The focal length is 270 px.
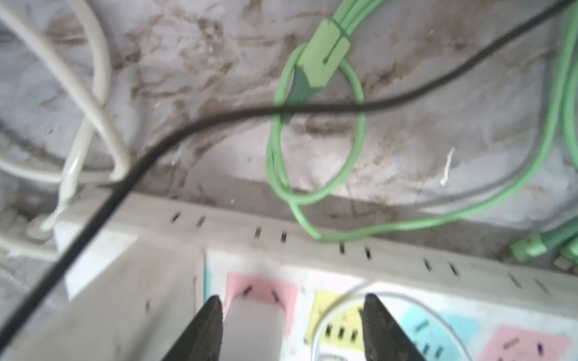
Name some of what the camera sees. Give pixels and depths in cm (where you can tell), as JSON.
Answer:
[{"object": "white plug", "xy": [253, 337], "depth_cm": 11.8}, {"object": "thin white cable", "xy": [314, 337]}, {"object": "coloured power strip", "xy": [391, 267], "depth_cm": 12.7}]

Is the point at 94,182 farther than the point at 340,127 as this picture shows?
Yes

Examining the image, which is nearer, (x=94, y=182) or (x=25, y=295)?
(x=94, y=182)

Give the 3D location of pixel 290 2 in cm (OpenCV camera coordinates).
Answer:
(0.1, -6.9, 10.5)

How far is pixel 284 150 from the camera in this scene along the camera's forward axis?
0.433 feet

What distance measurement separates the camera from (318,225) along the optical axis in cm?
14.9

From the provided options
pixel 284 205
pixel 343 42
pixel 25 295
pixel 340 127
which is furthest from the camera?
pixel 25 295

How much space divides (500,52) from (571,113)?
0.129 feet

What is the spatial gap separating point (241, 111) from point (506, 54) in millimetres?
116

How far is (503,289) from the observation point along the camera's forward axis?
0.408 ft

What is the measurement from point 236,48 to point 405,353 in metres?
0.12

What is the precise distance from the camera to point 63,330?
8.2cm

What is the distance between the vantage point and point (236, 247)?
125 millimetres

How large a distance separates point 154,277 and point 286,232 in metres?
0.06

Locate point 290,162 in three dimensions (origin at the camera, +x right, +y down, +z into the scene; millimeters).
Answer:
(1, -9, 134)

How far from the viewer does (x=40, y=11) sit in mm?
116

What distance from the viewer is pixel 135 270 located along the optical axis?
0.10 meters

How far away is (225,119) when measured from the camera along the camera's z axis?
12.9 centimetres
